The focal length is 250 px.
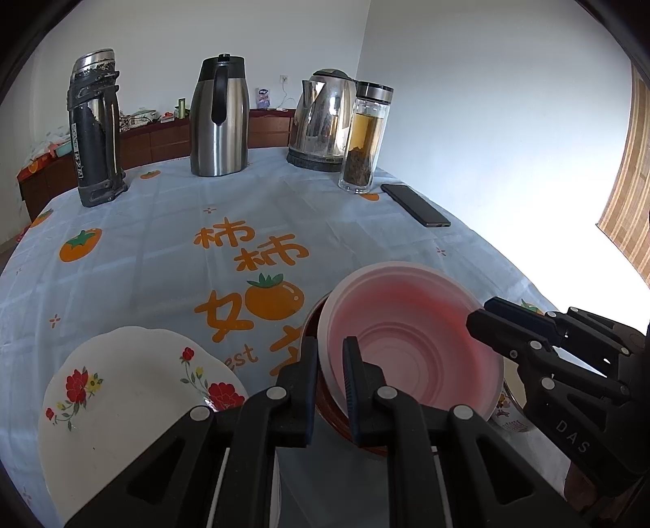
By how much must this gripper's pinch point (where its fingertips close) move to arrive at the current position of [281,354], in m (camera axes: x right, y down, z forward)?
(-0.036, 0.024, 0.059)

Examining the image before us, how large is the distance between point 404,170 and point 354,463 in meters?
2.150

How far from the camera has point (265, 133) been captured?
183.6cm

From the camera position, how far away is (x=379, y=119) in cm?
36.8

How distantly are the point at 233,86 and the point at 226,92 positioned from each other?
0.143ft

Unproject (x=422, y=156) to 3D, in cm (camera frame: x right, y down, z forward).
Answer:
(73.9, -96.3, 168.1)

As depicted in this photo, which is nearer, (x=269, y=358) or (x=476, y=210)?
(x=269, y=358)

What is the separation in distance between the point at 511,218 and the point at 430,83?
118.2cm

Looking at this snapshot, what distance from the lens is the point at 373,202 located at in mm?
431

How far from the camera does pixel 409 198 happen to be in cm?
46.6

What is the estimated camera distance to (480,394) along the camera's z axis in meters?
0.117

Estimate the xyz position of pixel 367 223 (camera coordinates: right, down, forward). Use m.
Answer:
(0.060, -0.085, 0.370)

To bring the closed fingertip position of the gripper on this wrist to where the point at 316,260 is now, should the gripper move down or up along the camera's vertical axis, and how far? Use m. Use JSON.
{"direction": "up", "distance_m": 0.056}

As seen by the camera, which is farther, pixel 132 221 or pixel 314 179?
pixel 314 179

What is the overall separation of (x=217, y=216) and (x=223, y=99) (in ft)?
0.701

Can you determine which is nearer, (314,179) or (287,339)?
(287,339)

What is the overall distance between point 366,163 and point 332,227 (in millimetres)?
179

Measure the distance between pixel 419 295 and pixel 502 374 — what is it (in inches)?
3.06

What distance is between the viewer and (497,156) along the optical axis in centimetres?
112.2

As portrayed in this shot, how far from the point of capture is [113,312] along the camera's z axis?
180mm

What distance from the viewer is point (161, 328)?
0.184 meters

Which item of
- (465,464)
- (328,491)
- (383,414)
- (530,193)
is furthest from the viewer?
(530,193)

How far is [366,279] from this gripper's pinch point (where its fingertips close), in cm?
4.8

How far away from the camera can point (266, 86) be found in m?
1.809

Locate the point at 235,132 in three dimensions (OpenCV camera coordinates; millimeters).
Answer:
(-183, -292, 409)

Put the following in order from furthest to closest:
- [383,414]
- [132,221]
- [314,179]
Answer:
[314,179] → [132,221] → [383,414]

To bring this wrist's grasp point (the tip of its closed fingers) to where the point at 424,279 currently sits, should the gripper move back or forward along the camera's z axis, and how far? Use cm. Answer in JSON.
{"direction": "forward", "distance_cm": 2.7}
